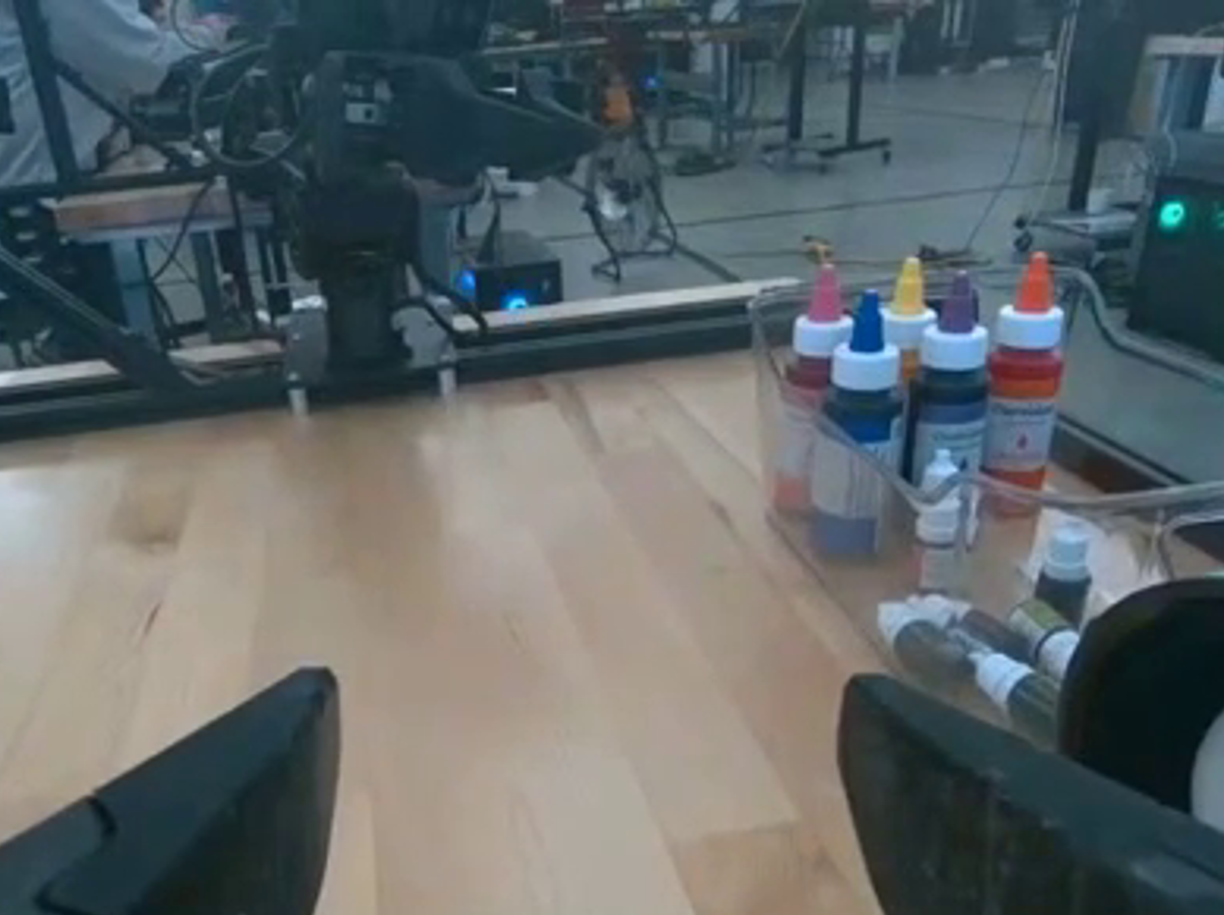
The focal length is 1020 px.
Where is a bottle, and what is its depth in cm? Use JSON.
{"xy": [819, 328], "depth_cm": 45.1}
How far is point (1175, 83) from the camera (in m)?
3.523
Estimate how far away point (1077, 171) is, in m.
3.643
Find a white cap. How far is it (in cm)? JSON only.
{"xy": [1027, 328], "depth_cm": 44.6}
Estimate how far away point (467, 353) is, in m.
0.737
